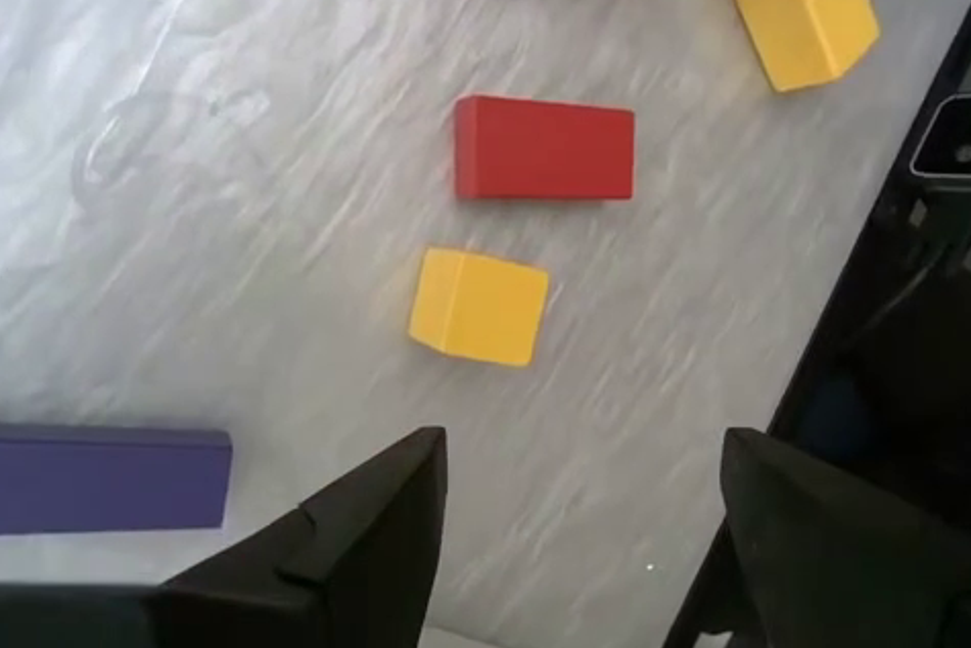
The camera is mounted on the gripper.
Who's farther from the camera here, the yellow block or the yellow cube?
The yellow block is farther.
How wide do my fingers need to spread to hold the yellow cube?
Somewhere near 4.0 cm.
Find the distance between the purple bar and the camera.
Around 16.2 cm.
